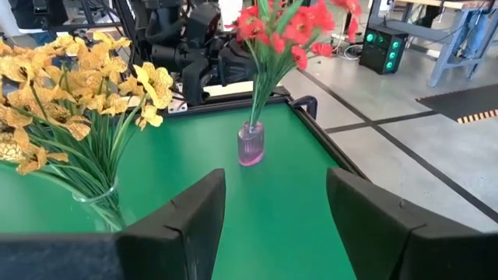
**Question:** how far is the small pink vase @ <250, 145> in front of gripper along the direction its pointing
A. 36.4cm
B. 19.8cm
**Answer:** A

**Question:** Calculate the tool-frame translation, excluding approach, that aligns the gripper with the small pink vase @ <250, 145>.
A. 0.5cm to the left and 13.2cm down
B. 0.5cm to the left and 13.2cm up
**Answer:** A

